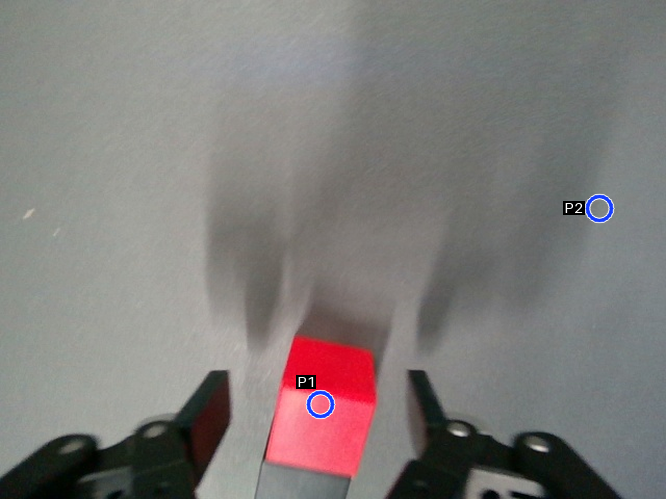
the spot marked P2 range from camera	16.1 centimeters
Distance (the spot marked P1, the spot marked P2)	13.3 centimeters
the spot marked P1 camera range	13.3 centimeters
